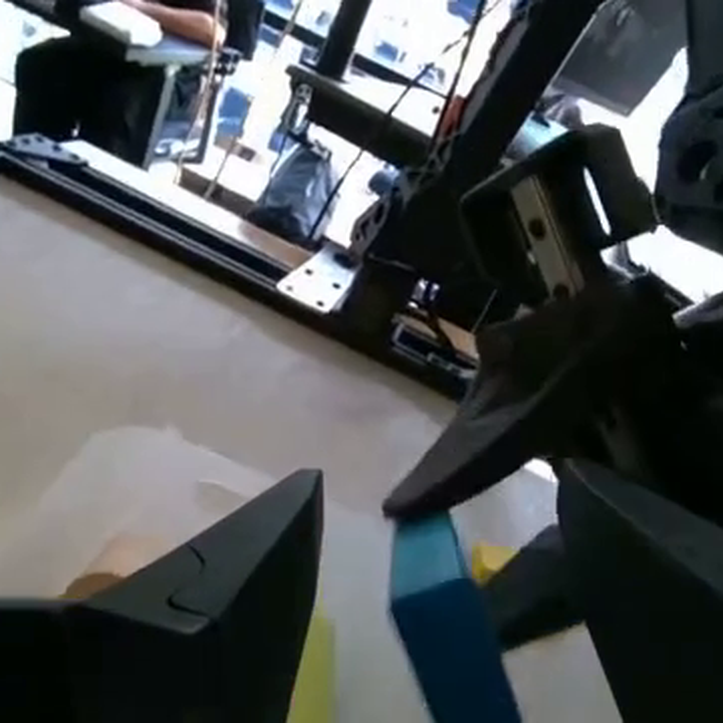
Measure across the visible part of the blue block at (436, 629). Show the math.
Real span ~ 1.5 cm
Edges: (402, 641), (487, 612)
Apparent span = sqrt((487 - 402)**2 + (641 - 612)**2) = 90 px
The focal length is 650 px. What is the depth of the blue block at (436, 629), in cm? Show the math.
Distance = focal length * real span / apparent span = 650 * 1.5 / 90 = 10.8 cm
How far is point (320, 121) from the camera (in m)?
0.949
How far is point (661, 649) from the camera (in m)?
0.073
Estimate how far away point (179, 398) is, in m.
0.432
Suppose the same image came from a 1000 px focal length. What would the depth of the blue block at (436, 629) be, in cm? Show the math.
Distance = focal length * real span / apparent span = 1000 * 1.5 / 90 = 16.7 cm
